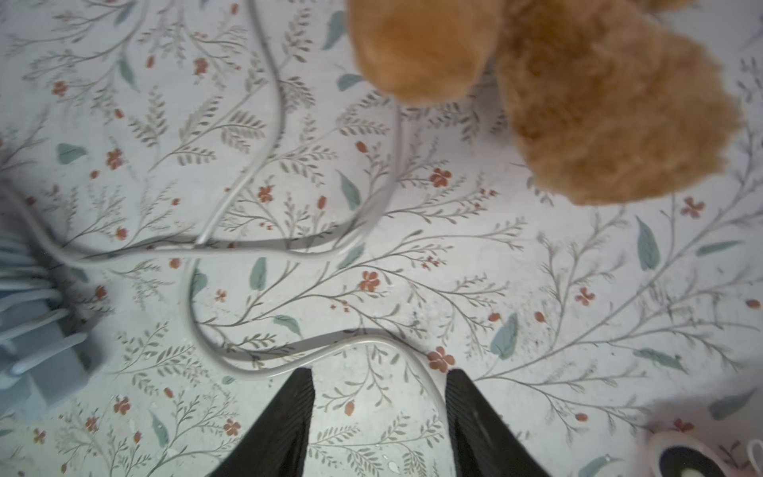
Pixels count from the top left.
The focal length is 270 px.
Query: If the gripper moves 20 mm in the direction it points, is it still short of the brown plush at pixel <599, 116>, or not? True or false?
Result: True
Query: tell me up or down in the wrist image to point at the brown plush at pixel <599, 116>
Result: The answer is up.
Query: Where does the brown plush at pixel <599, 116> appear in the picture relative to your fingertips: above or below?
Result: In the picture, the brown plush at pixel <599, 116> is above the fingertips.
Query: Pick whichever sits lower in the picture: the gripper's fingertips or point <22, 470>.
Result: Point <22, 470> is lower in the picture.
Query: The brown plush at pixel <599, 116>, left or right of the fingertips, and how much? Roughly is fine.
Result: My estimate is 84 mm right.
